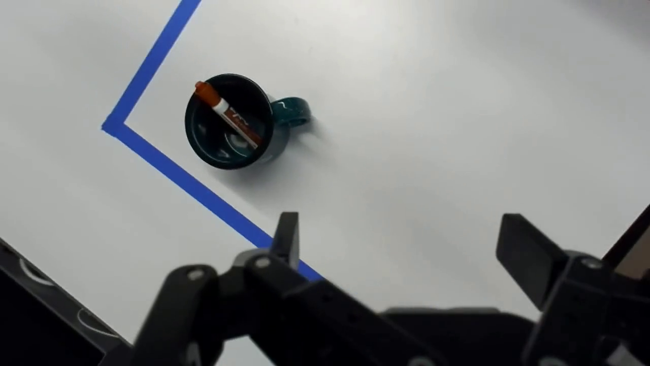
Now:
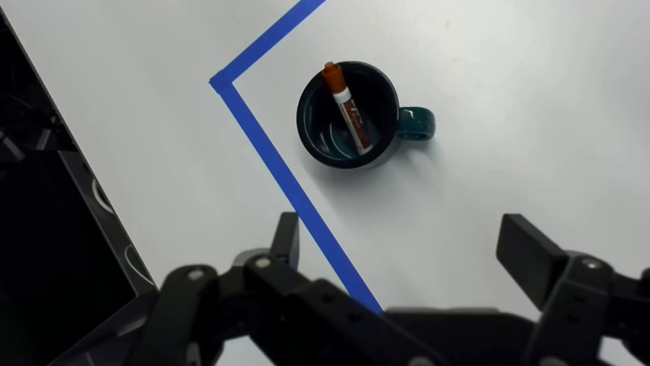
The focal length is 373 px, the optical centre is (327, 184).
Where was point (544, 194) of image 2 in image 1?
[415, 137]
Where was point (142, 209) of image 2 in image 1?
[77, 267]
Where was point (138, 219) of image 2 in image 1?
[76, 278]
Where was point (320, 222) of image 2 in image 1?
[245, 221]
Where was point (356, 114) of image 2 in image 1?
[239, 118]
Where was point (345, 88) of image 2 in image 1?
[221, 100]
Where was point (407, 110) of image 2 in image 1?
[279, 102]
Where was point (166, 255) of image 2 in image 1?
[116, 301]
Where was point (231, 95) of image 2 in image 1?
[127, 134]
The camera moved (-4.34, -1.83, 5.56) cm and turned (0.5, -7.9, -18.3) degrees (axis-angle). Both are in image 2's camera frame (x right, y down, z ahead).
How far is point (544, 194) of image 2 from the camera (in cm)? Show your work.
In image 1: (415, 137)
Lens distortion: small
With the camera's turn undone = (415, 137) rotated by (-0.5, 7.9, 18.3) degrees = (481, 178)
Disparity in x = 481 - 544 = -63 px
Pixels from centre = 481 - 327 = 154 px
Depth = (focal length * move right - pixels from centre * move ahead) / disparity = (373 * (-4.34) - 154 * 5.56) / (-63) = (-1618.82 - 856.24) / (-63) = -2475.06 / (-63) = 39.3 cm
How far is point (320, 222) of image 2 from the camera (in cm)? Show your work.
In image 1: (245, 221)
Lens distortion: small
With the camera's turn undone = (245, 221) rotated by (-0.5, 7.9, 18.3) degrees = (289, 204)
Disparity in x = 289 - 320 = -31 px
Pixels from centre = 289 - 327 = -38 px
Depth = (focal length * move right - pixels from centre * move ahead) / disparity = (373 * (-4.34) - (-38) * 5.56) / (-31) = (-1618.82 - (-211.28)) / (-31) = -1407.54 / (-31) = 45.4 cm
